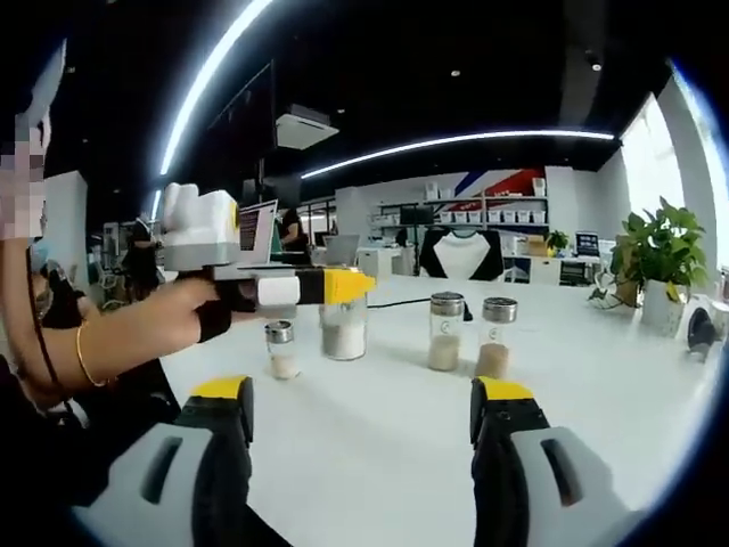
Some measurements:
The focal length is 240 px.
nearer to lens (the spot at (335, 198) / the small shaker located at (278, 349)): the small shaker located at (278, 349)
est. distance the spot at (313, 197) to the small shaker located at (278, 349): 228.7 inches
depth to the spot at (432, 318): 14.1 inches
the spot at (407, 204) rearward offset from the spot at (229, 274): 207.1 inches
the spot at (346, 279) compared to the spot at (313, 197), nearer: the spot at (346, 279)
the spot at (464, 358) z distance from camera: 15.1 inches
